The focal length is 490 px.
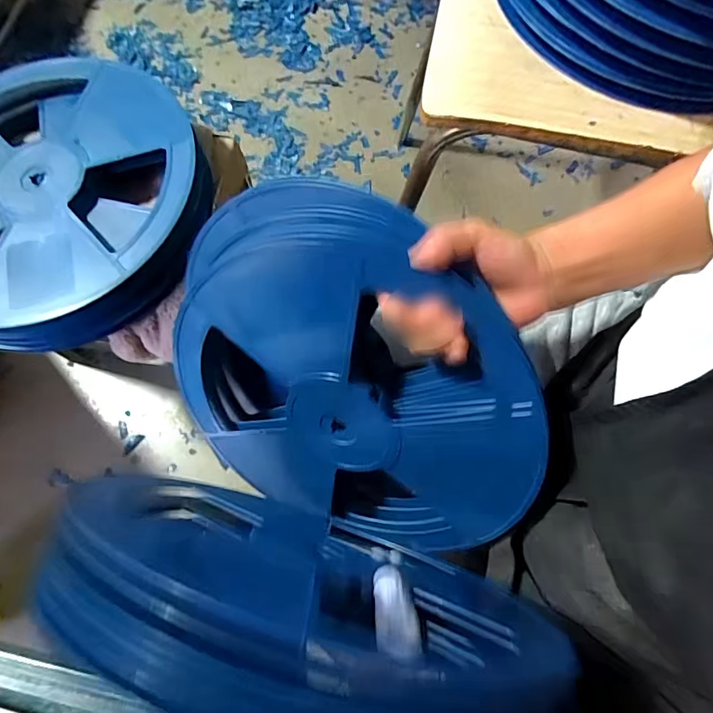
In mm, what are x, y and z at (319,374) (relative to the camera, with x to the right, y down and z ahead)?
(-30, 14, 392)

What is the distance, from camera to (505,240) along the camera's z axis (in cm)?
33.4

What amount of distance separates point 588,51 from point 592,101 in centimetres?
4.0

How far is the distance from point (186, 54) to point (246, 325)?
89.0 centimetres

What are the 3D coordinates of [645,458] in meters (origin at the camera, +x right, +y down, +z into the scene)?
(0.154, 0.055, 0.261)

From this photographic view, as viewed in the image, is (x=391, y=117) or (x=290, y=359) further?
(x=391, y=117)

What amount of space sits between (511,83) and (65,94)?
478mm

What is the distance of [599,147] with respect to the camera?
1.391ft

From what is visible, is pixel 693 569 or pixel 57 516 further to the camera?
pixel 57 516

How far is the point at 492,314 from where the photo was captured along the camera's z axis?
0.341 m

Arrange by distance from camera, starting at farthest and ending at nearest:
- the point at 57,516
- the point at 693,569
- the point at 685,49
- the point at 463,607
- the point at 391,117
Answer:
the point at 391,117 → the point at 57,516 → the point at 685,49 → the point at 463,607 → the point at 693,569

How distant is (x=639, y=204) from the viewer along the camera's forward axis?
13.86 inches

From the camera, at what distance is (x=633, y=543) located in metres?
0.283

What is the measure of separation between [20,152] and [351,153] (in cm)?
56.0

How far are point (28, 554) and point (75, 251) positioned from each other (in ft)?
1.547

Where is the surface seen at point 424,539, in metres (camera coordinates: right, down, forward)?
(0.064, 0.172, 0.461)

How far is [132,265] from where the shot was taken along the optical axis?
45.8cm

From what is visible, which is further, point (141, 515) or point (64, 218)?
point (64, 218)

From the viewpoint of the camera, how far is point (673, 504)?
249 millimetres

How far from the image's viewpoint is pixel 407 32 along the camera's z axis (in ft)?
3.339

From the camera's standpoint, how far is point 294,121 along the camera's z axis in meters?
0.942

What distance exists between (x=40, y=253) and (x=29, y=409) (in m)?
0.384

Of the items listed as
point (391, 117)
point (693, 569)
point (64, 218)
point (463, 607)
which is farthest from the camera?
point (391, 117)
